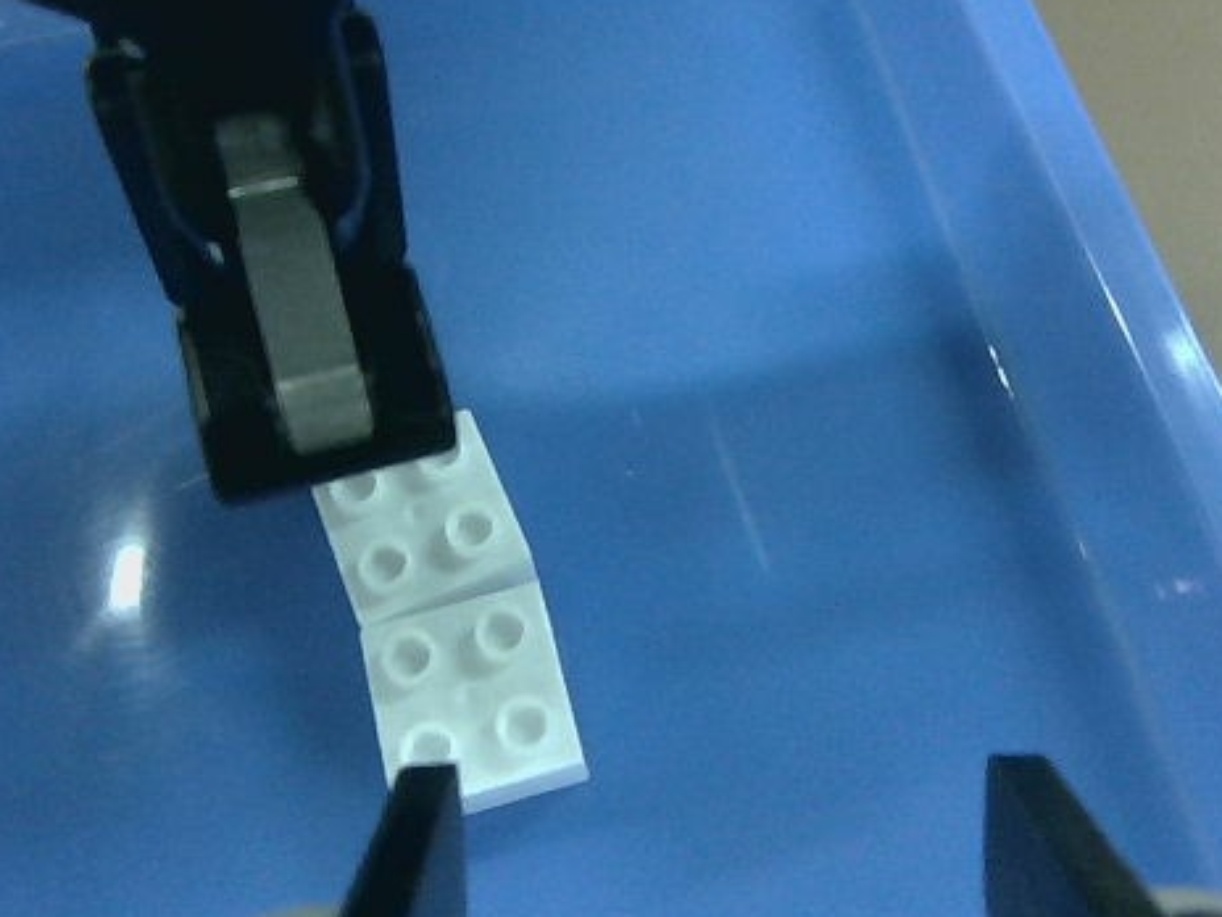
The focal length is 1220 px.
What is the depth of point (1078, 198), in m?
0.237
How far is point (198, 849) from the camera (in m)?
0.214
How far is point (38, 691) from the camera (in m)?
0.225
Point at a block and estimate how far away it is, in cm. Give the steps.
Location: (462, 675)
Opposite edges: (444, 606), (494, 805)
Size in pixels = √((494 - 444)² + (805 - 606)²) = 205 px
Actual size ≈ 3.4 cm
Distance from the camera = focal length · actual size / size in pixels = 1220 · 3.4 / 205 = 20.2 cm
